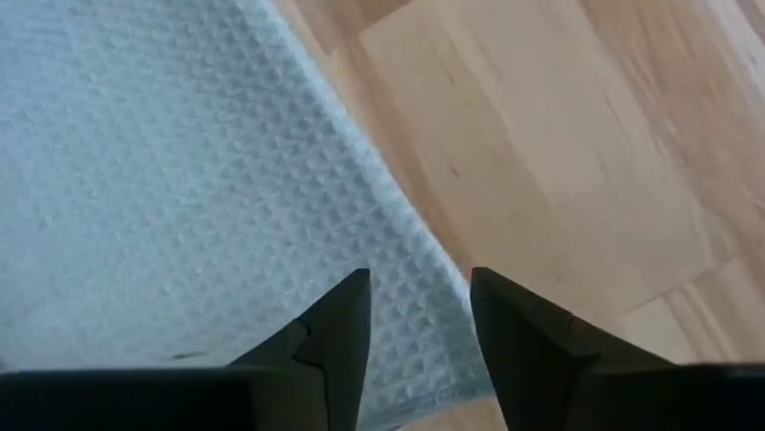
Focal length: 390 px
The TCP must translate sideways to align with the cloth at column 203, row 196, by 0.082 m left.
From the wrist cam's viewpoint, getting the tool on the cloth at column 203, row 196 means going up.
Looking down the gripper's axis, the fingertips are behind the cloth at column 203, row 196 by 0.047 m.
